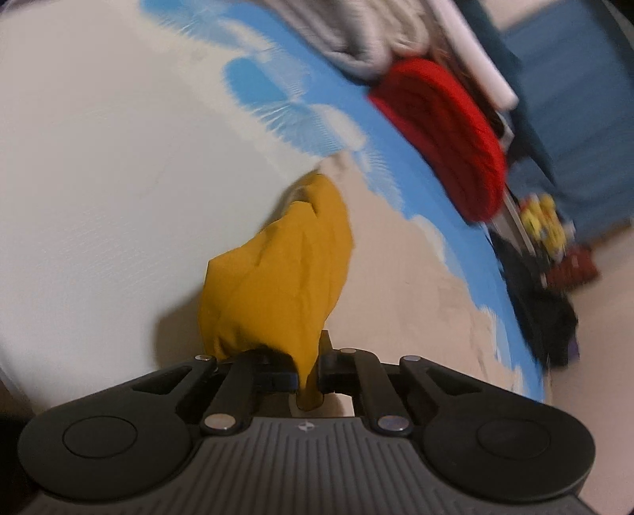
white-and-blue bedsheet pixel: (99, 159)
